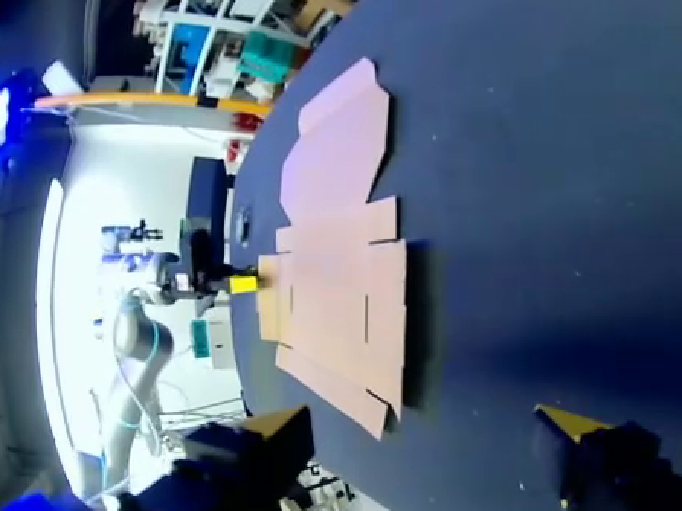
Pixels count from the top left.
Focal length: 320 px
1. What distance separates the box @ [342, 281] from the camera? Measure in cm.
33.4
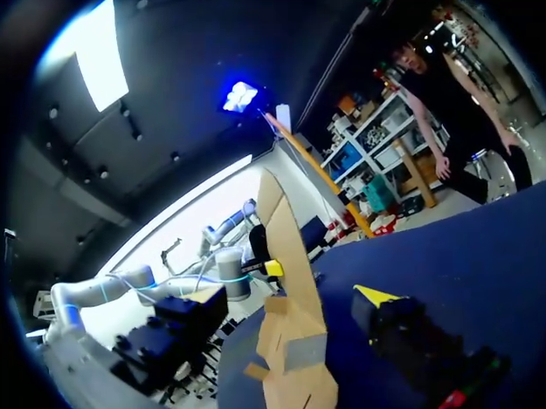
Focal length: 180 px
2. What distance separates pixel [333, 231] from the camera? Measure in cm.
361.7
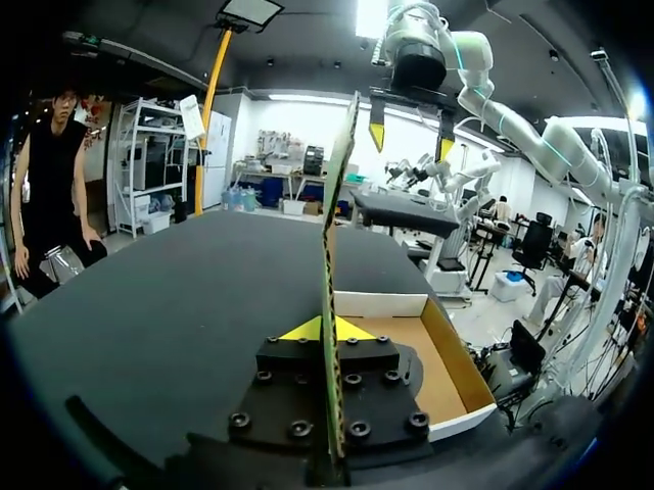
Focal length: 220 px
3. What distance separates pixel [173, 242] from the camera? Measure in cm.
41.5
